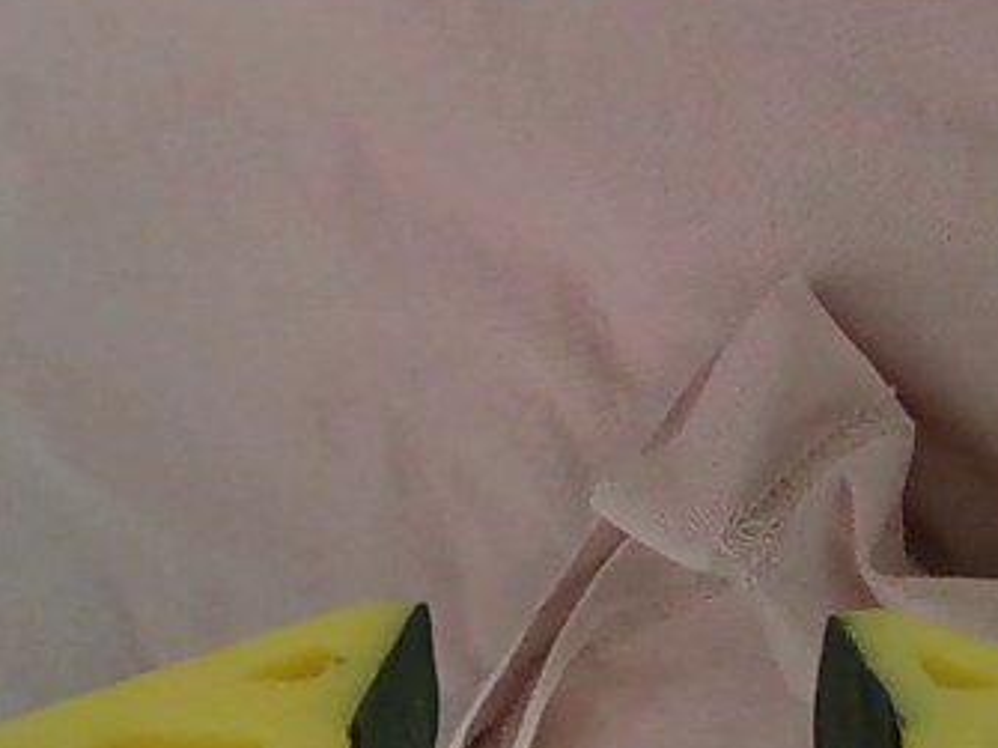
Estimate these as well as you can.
The distance between the lens and the pink cloth at pixel (373, 22) is 8.9 inches.
In the plane normal to the approach direction, the tool must move to align with the pink cloth at pixel (373, 22) by 1.9 inches to the left and 0.4 inches up.
